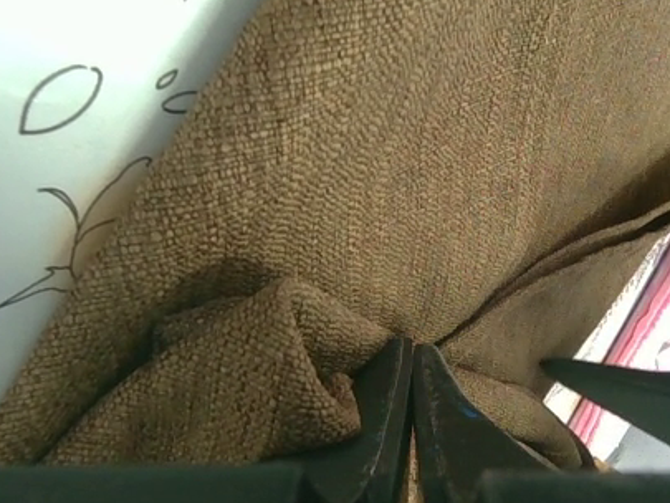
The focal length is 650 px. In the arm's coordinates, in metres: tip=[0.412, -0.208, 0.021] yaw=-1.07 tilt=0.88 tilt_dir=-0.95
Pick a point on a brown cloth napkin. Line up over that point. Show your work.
Brown cloth napkin: pixel (452, 133)
Where the gripper would land: (400, 347)
Offset right in the picture: about 0.017 m
Offset up in the picture: about 0.050 m
Picture right, in the arm's axes = (cos(yaw), sin(yaw)) = (cos(-1.07), sin(-1.07)) = (0.480, -0.877)
Picture up, in the arm's axes = (-sin(yaw), cos(yaw)) = (0.877, 0.480)
Move = offset right * picture right + offset up * picture up = 0.017 * (0.480, -0.877) + 0.050 * (0.877, 0.480) = (0.052, 0.009) m
Target = tip + move = (0.412, -0.208) + (0.052, 0.009) = (0.464, -0.199) m
Length of the move = sqrt(0.052^2 + 0.009^2) = 0.053 m
Lined up already (within 0.02 m)? 0.053 >= 0.02, so no
